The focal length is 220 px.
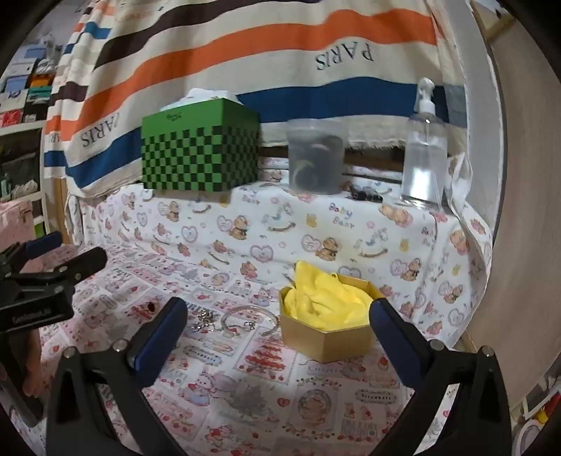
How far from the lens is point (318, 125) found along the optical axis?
25.5cm

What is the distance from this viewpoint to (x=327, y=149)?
0.268 m

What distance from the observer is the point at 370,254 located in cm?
26.7

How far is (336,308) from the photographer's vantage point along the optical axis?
0.244 m

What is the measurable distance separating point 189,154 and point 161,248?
0.691ft

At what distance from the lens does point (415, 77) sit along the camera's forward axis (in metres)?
0.230

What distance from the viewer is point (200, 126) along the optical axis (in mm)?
255

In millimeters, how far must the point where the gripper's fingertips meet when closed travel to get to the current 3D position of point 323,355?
101

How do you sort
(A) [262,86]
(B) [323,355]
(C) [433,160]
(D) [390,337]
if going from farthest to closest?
(A) [262,86] → (C) [433,160] → (B) [323,355] → (D) [390,337]

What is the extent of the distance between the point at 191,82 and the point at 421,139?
44.3cm

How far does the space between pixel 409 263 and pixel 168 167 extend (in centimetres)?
38.8

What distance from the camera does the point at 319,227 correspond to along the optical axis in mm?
282

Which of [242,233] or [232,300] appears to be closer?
[232,300]

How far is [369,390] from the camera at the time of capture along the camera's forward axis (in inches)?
5.94

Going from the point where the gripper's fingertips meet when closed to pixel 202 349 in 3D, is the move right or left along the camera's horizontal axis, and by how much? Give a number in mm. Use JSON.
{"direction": "left", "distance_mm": 82}

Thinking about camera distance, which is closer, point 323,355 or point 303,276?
point 323,355

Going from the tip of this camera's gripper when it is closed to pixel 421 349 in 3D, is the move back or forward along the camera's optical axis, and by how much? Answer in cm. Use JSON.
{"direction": "back", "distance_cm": 7.2}

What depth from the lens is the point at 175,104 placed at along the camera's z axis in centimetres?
29.1

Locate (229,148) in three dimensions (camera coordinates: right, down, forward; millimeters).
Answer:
(-70, -125, 280)

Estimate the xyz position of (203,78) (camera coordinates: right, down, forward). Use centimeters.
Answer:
(-15.4, -32.3, 32.8)

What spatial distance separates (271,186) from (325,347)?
229 millimetres

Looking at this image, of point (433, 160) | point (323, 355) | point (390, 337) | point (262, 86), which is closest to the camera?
point (390, 337)

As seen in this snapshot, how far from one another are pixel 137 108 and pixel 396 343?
505 mm

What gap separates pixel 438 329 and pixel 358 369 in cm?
22.2

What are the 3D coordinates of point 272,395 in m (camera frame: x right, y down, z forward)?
(-0.005, 0.137, 0.149)

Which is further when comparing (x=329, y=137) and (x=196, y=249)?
(x=196, y=249)

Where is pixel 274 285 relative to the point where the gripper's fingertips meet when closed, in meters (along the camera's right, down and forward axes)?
(-0.008, 0.038, 0.194)
